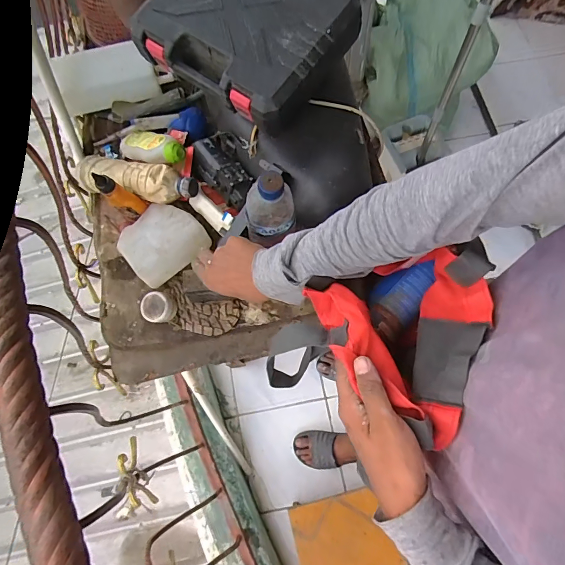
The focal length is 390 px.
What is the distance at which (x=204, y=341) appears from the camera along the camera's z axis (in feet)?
2.080

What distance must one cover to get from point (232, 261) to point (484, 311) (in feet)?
0.955

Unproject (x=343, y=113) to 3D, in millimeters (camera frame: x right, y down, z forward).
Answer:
(103, -284, 648)

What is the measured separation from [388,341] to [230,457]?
90.3 centimetres

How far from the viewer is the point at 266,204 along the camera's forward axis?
1.607 feet

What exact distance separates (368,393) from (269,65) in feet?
1.582

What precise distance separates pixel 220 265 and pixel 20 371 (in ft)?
0.809

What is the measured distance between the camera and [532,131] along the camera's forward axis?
0.283 metres

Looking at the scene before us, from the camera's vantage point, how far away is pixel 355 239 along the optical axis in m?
0.401

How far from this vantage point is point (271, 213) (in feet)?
1.616

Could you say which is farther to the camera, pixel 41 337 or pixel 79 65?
pixel 41 337

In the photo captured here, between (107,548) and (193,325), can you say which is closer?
(193,325)

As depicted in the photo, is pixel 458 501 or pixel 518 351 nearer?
pixel 518 351

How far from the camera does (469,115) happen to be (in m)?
1.524

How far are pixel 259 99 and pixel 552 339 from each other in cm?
47.2

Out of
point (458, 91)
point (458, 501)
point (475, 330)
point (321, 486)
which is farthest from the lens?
point (458, 91)

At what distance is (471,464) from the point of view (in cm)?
31.5

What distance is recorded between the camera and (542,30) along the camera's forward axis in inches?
67.37

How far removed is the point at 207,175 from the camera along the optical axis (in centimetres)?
66.0

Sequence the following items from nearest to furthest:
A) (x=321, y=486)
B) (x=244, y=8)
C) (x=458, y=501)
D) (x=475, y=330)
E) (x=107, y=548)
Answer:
(x=458, y=501) → (x=475, y=330) → (x=244, y=8) → (x=321, y=486) → (x=107, y=548)

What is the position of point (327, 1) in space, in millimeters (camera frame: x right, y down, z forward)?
(67, -412, 566)

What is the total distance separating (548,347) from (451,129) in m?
1.507

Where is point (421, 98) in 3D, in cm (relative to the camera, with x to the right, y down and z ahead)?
(47.2, -62.7, 131.3)
